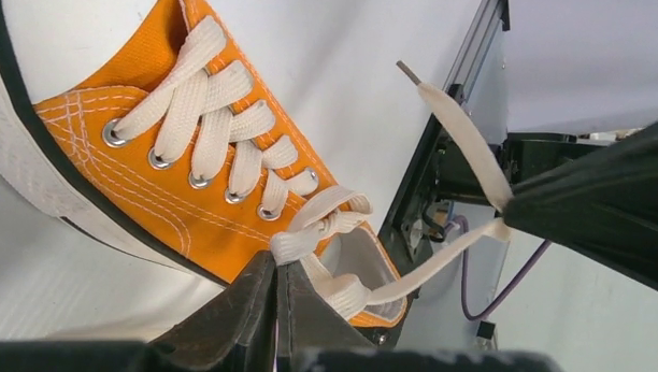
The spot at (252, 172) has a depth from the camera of 17 cm.
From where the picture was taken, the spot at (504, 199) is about 20 cm away.
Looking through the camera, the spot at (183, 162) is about 15 cm away.
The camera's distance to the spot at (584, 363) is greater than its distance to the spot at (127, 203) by 199 cm.
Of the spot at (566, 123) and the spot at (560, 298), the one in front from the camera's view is the spot at (566, 123).
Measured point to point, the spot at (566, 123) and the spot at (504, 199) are 67 cm apart.
